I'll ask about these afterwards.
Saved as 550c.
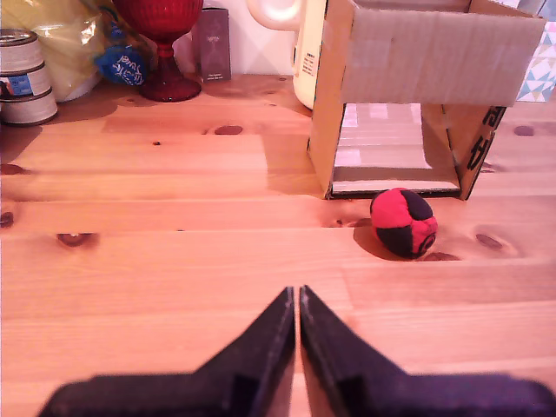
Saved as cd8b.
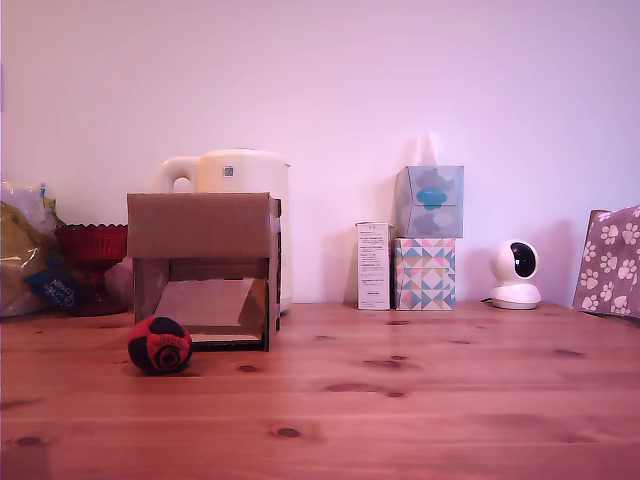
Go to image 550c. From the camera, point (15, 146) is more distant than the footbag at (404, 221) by 13.5 centimetres.
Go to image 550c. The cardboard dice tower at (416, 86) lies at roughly 33.0 centimetres from the camera.
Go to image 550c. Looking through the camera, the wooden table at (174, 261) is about 32.0 centimetres away.
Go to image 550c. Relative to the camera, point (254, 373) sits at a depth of 7.5 centimetres.
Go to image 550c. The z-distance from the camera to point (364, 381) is 5.5 centimetres.
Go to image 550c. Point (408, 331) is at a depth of 27.6 centimetres.
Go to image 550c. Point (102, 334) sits 26.4 centimetres from the camera.
